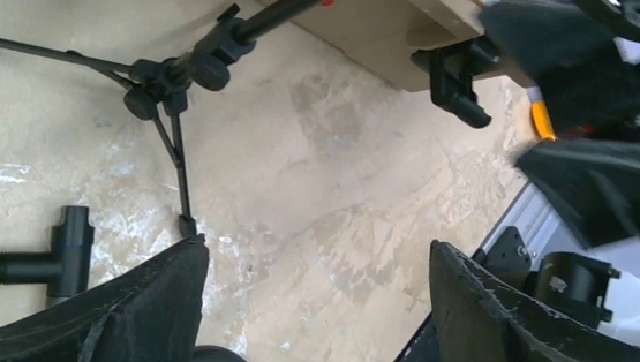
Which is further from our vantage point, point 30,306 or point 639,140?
point 30,306

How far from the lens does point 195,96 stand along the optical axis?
0.403 metres

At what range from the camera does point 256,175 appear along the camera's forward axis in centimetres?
43.3

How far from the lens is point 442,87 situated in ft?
1.239

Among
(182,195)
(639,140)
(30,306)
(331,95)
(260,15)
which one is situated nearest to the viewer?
(260,15)

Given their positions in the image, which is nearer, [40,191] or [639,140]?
[639,140]

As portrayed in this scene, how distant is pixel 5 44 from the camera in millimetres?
321

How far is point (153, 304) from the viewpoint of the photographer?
105 millimetres

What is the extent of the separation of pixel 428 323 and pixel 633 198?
36.3cm

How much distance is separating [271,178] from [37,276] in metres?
0.194

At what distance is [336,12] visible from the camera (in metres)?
0.418

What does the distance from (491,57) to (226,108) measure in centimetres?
22.3

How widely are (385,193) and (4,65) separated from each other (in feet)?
1.155

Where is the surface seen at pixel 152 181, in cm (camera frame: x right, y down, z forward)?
(-12.5, 0.0, 37.8)

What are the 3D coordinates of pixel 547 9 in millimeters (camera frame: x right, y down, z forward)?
(112, -84, 235)

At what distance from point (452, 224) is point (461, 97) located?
0.848 feet

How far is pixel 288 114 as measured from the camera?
1.502 ft

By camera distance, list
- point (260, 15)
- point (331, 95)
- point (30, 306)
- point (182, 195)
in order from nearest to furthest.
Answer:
1. point (260, 15)
2. point (30, 306)
3. point (182, 195)
4. point (331, 95)

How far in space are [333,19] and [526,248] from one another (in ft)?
1.435

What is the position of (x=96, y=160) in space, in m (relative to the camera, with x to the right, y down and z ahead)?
(-0.157, -0.014, 0.355)

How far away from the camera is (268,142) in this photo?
17.40 inches

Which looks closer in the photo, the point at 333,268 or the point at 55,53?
the point at 55,53

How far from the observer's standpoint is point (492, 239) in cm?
64.3
